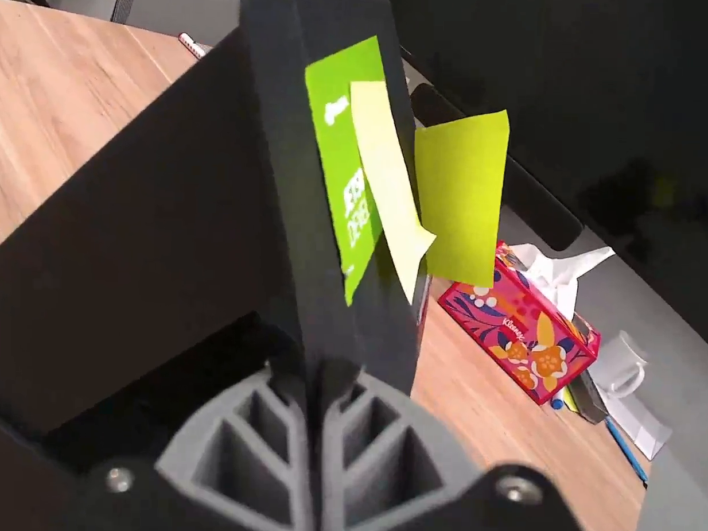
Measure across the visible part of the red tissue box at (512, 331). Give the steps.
Real span ~ 12.2 cm
Edges: (490, 354), (546, 298)
Span in pixels = sqrt((546 - 490)**2 + (354 - 298)**2) = 79 px
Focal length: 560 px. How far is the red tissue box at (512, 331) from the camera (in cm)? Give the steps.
Depth = focal length * real span / span in pixels = 560 * 12.2 / 79 = 86.5 cm
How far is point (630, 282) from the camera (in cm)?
111.8
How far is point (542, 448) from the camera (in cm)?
74.3
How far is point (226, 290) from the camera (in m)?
0.13
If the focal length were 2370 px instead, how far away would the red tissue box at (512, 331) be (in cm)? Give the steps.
Depth = focal length * real span / span in pixels = 2370 * 12.2 / 79 = 366.0 cm
